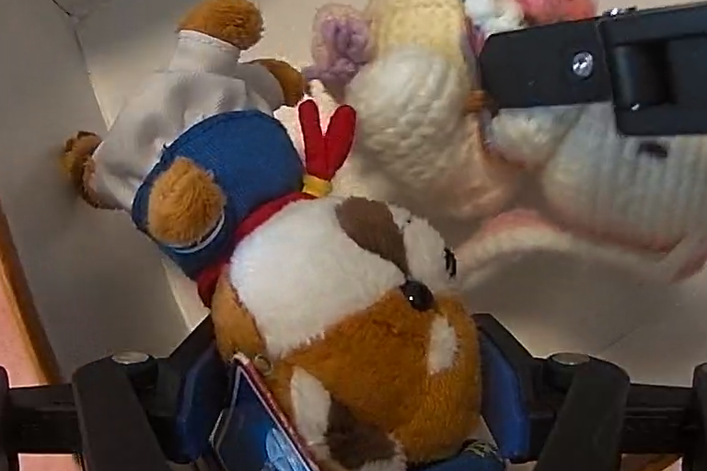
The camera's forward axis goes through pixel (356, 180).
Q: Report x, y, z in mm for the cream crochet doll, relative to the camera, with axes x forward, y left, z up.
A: (162, -47, -4)
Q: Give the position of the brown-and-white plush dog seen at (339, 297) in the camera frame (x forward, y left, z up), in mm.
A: (118, 3, -23)
